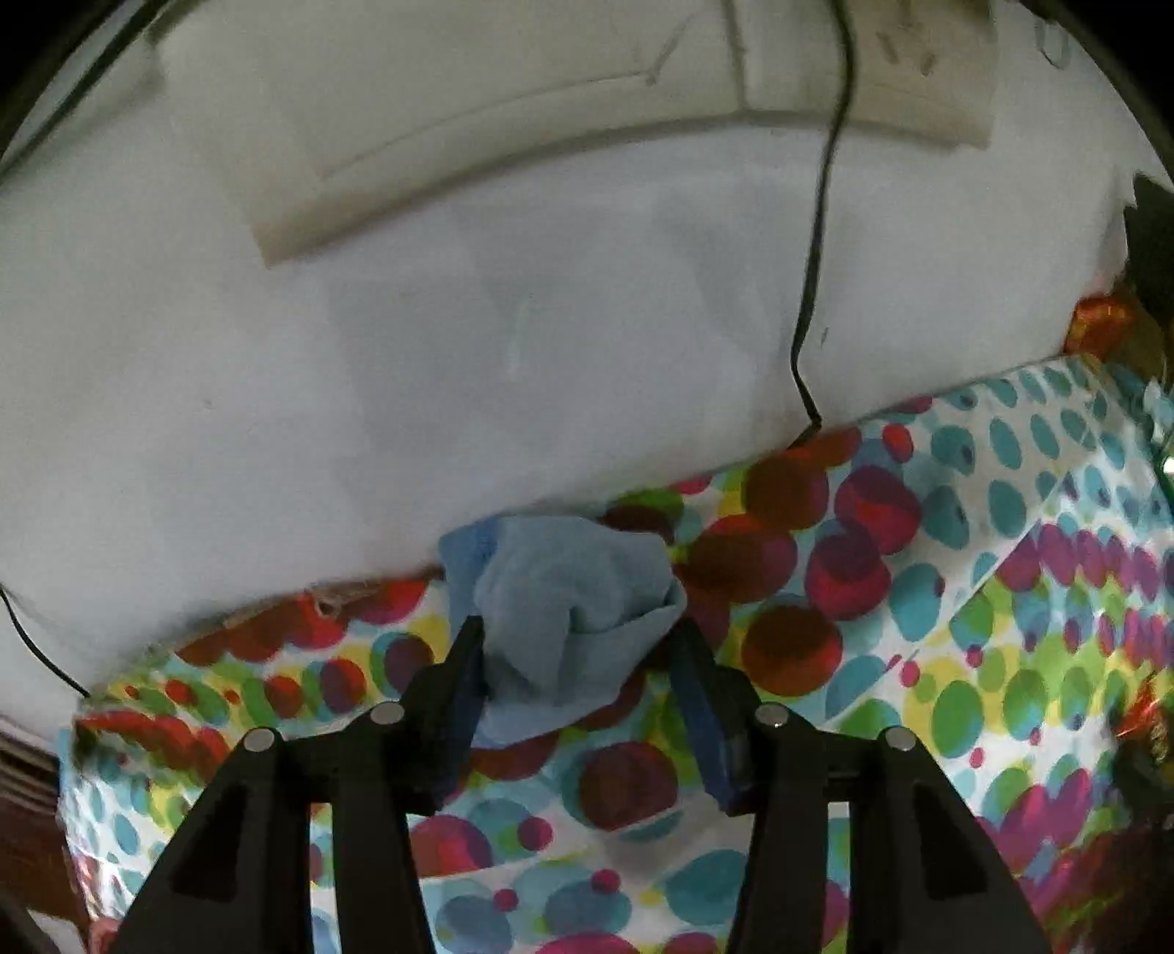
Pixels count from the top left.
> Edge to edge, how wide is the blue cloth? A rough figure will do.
5 cm
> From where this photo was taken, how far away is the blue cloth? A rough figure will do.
11 cm
